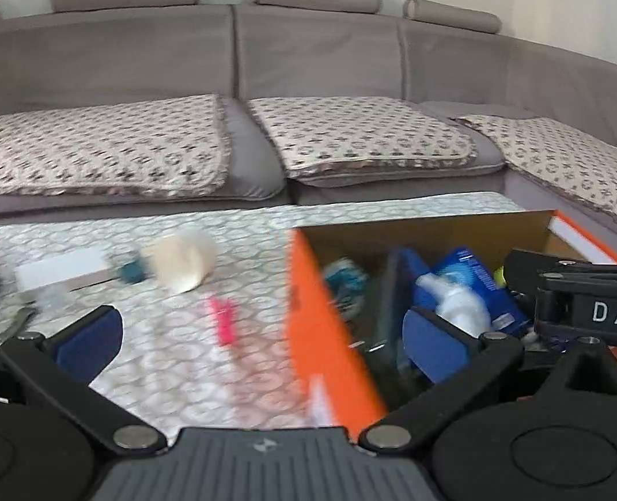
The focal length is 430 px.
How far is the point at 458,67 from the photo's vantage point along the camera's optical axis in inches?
70.62

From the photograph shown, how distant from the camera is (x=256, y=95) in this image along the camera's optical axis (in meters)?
1.55

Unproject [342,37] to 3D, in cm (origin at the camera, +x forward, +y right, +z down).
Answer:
(157.6, 15.2, -84.9)

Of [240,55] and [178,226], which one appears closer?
[178,226]

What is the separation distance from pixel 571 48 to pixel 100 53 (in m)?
2.05

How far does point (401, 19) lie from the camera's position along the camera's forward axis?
64.72 inches

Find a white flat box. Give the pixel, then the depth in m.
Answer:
(61, 273), 0.384 m

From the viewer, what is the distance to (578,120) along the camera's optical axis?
1.56m

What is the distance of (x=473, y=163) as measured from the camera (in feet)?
3.77

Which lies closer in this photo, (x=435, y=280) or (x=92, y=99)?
(x=435, y=280)

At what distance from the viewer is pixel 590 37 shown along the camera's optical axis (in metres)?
1.47

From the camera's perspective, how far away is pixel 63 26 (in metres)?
1.19

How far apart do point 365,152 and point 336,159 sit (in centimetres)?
8.6

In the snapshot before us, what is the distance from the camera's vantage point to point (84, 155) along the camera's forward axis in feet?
2.74

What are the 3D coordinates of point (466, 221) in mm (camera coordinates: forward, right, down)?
(367, 142, -23)

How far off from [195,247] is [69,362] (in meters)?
0.30

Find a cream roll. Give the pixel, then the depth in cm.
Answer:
[185, 262], 40.4 cm

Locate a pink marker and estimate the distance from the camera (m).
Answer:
(223, 319), 0.371 m

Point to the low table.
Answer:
(193, 357)

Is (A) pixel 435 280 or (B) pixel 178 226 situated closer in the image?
(A) pixel 435 280

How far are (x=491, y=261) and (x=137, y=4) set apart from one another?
4.839 ft
